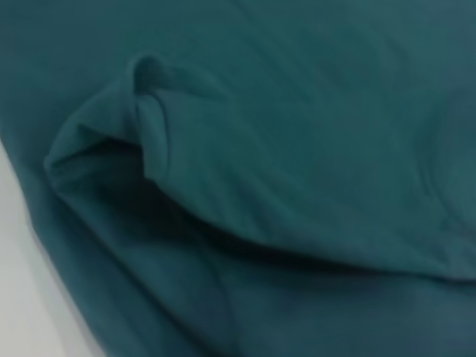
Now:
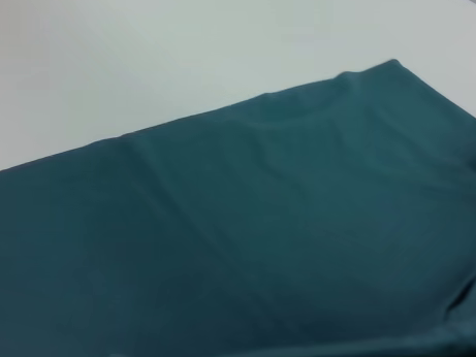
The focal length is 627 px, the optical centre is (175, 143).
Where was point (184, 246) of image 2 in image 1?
out of view
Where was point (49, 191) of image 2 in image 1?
out of view
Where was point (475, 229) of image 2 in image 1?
out of view
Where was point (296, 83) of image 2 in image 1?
out of view
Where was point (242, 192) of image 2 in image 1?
out of view
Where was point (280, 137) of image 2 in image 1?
out of view
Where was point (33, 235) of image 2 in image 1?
out of view
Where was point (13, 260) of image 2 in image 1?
out of view
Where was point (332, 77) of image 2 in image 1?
out of view
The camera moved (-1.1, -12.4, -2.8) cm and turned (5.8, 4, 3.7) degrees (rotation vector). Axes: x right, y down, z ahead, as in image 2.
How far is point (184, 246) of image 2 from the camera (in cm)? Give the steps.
Match in image 1: out of view, so can't triangulate
Depth by eye ≈ 42.6 cm
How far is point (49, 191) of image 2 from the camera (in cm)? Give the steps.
Match in image 1: out of view, so can't triangulate
Depth by eye ≈ 44.7 cm
